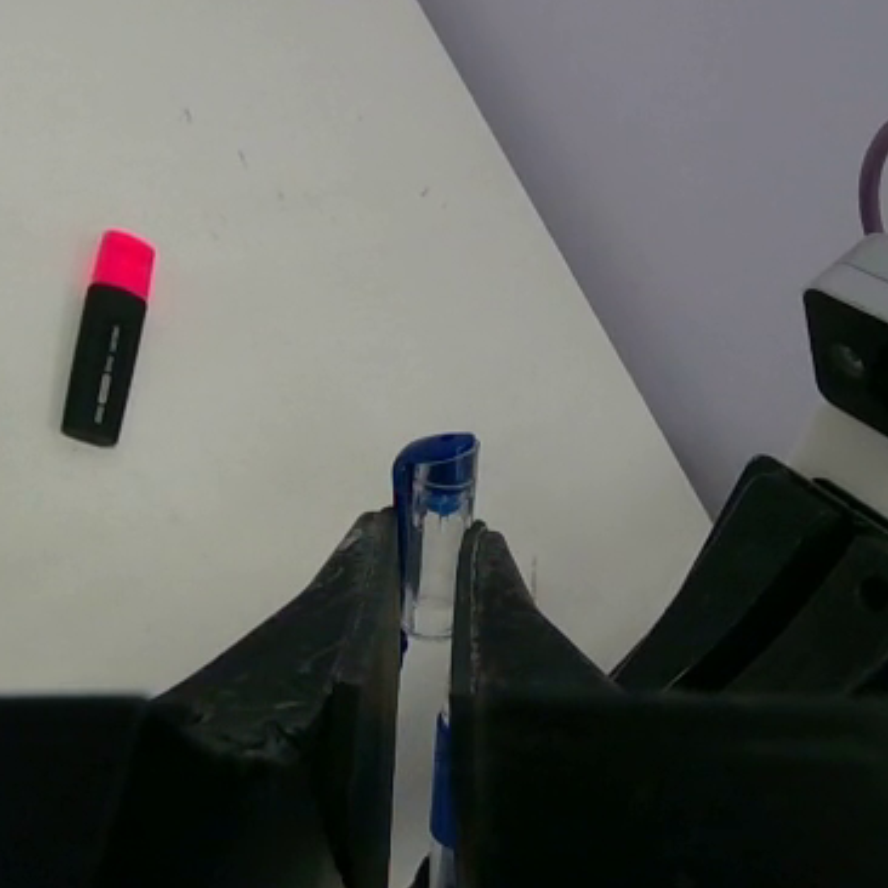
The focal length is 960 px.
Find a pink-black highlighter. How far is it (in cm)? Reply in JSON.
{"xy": [122, 268], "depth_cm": 43.5}
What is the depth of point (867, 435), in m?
0.225
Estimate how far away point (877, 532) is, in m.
0.215
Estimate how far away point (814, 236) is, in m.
0.677
